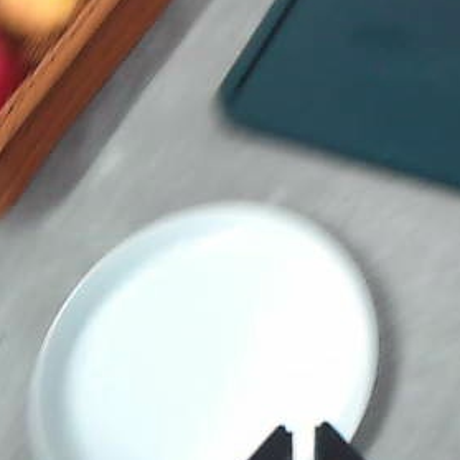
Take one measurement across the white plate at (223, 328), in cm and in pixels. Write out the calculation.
True size ~ 18.9 cm
Opposite edges: (30, 427), (373, 311)
Size in the image = sqrt((373 - 30)**2 + (427 - 311)**2) = 362 px
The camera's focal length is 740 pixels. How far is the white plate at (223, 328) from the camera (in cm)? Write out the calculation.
Distance from the camera = focal length * true size / size in the image = 740 * 18.9 / 362 = 38.6 cm
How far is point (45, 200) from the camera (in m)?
0.492
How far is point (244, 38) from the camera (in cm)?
51.1
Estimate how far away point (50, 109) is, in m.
0.487
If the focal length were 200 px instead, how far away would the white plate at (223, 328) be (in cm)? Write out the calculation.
Distance from the camera = focal length * true size / size in the image = 200 * 18.9 / 362 = 10.4 cm
